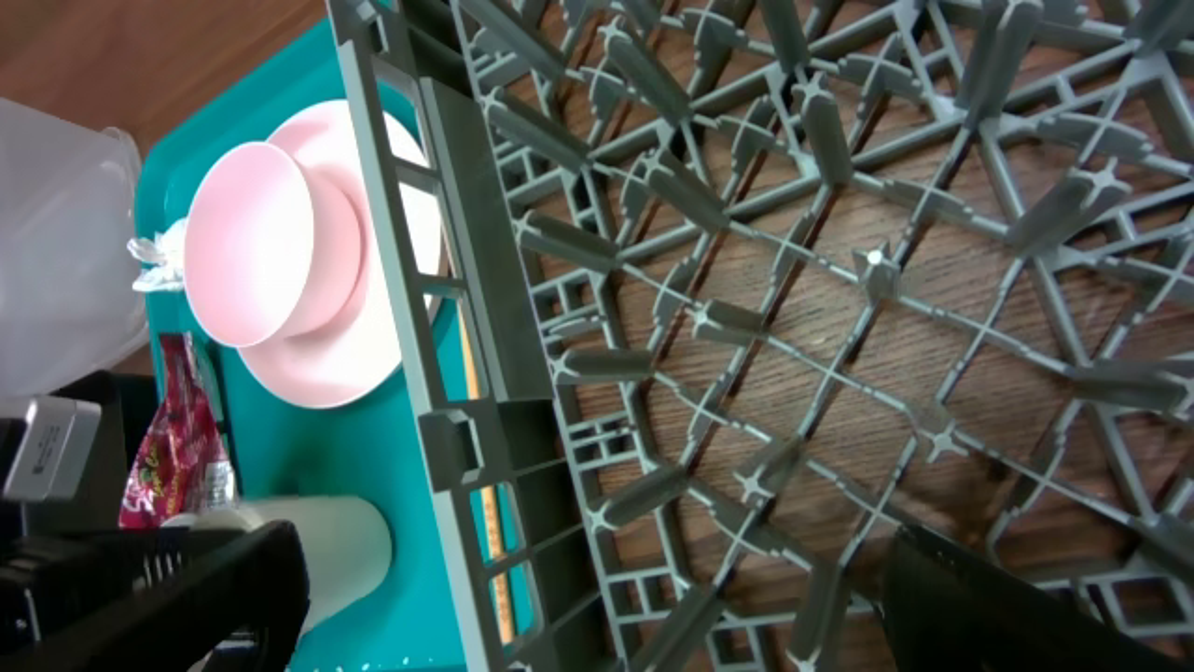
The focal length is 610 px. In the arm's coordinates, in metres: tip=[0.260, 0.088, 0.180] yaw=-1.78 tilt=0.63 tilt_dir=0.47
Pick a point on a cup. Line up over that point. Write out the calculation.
Cup: pixel (271, 245)
Where the gripper would land: (769, 434)
Offset right in the image ≈ -0.297 m
Offset up in the image ≈ 0.102 m
Image right, in the arm's axes = (cos(yaw), sin(yaw)) = (cos(-1.78), sin(-1.78)) = (-0.208, -0.978)
Image up, in the arm's axes = (-sin(yaw), cos(yaw)) = (0.978, -0.208)
Move = offset right × image right + offset up × image up = -0.297 × (-0.208, -0.978) + 0.102 × (0.978, -0.208) = (0.162, 0.269) m
New position = tip + move = (0.260, 0.088) + (0.162, 0.269) = (0.422, 0.357) m
Distance to move = √(0.162² + 0.269²) = 0.314 m
Lined up already (within 0.02 m)? 0.314 ≥ 0.02, so no
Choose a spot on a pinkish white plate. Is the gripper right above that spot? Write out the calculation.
Pinkish white plate: pixel (321, 366)
Where the gripper would land: (769, 434)
Offset right in the image ≈ -0.275 m
Offset up in the image ≈ 0.027 m
Image right, in the arm's axes = (cos(yaw), sin(yaw)) = (cos(-1.78), sin(-1.78)) = (-0.208, -0.978)
Image up, in the arm's axes = (-sin(yaw), cos(yaw)) = (0.978, -0.208)
Move = offset right × image right + offset up × image up = -0.275 × (-0.208, -0.978) + 0.027 × (0.978, -0.208) = (0.084, 0.263) m
New position = tip + move = (0.260, 0.088) + (0.084, 0.263) = (0.344, 0.351) m
Distance to move = √(0.084² + 0.263²) = 0.276 m
Lined up (within 0.02 m)? 0.276 ≥ 0.02, so no
